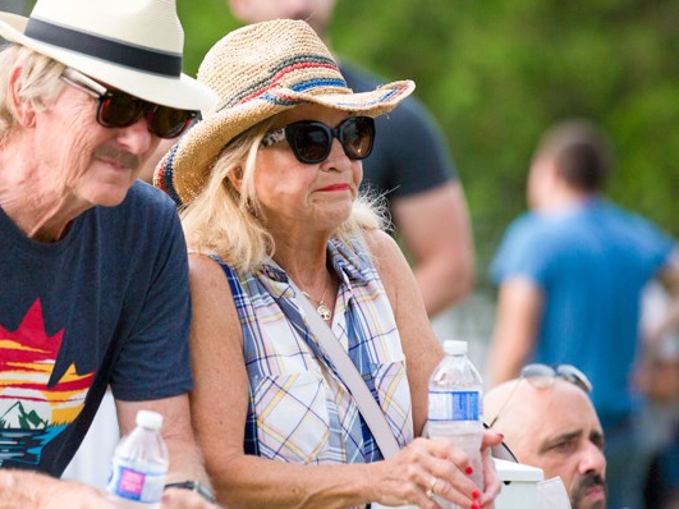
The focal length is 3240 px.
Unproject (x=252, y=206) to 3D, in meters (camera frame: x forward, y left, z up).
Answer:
(6.23, 0.17, 0.09)

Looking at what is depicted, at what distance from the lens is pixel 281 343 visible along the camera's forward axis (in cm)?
592

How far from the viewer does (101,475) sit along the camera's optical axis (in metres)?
8.22

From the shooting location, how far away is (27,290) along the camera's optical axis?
545 cm

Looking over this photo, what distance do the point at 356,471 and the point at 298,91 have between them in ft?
2.99

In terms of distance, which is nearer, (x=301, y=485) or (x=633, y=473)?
(x=301, y=485)

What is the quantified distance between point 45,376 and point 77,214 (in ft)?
0.92

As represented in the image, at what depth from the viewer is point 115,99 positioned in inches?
211

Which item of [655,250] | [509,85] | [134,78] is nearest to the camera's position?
[134,78]

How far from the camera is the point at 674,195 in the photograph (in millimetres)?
21694

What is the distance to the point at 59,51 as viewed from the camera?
17.6 feet

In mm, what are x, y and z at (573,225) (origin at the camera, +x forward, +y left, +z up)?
(14095, -1013, 124)

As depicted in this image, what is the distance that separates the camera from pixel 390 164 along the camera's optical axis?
10.2 m

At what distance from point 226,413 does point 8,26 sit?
2.57ft

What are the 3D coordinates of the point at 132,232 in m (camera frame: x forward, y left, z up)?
(5.74, 0.37, 0.04)

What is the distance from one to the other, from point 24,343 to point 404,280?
3.90 ft

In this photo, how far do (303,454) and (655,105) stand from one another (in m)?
15.6

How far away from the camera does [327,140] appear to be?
6.10 metres

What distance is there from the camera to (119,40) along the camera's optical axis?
5413 mm

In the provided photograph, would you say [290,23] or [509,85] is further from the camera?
[509,85]

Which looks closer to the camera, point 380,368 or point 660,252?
point 380,368

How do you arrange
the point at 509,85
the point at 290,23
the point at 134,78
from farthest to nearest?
the point at 509,85 → the point at 290,23 → the point at 134,78

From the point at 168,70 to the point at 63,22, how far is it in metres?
0.21
